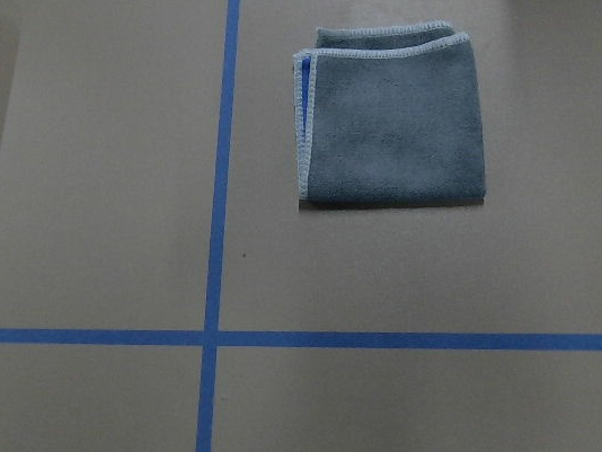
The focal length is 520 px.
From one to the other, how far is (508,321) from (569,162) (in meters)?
0.12

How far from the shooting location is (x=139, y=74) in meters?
0.41

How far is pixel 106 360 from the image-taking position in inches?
14.04

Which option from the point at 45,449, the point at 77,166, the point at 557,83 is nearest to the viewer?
the point at 45,449

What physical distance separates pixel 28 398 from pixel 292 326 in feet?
0.62

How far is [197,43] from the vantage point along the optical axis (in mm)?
414

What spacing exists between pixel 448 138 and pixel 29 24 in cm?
36.3

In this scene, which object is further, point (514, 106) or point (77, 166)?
point (77, 166)

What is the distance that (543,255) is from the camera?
0.34 m

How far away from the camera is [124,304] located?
1.197 feet

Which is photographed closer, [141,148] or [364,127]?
[364,127]

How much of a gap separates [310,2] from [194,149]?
0.15 m

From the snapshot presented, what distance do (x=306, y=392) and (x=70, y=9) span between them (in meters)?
0.37

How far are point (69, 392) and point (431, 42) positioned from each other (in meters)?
0.35

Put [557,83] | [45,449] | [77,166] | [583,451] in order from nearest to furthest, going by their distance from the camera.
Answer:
[583,451]
[45,449]
[557,83]
[77,166]

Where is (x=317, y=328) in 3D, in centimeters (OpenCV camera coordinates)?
(1.1, 6.8, 34.6)

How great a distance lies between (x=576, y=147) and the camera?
0.36 metres

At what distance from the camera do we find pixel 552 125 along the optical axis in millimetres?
364

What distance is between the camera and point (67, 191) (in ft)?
1.29

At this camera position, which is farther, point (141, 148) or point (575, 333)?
point (141, 148)

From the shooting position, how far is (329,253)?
358 mm

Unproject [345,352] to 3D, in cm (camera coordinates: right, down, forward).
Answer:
(2.9, 8.2, 34.0)

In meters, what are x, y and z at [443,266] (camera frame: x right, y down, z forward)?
(0.094, 0.027, 0.347)
